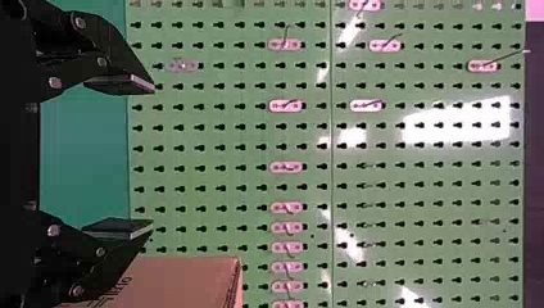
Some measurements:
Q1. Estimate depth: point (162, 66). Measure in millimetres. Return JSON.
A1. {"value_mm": 690}

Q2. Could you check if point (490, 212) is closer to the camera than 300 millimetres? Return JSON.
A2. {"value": false}

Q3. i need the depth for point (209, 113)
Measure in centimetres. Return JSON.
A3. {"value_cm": 69.1}

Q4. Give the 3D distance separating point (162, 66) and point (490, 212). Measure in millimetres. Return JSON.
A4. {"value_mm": 931}

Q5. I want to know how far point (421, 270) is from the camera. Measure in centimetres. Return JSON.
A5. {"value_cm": 72.5}

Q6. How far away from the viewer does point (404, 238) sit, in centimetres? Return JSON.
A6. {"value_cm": 72.0}

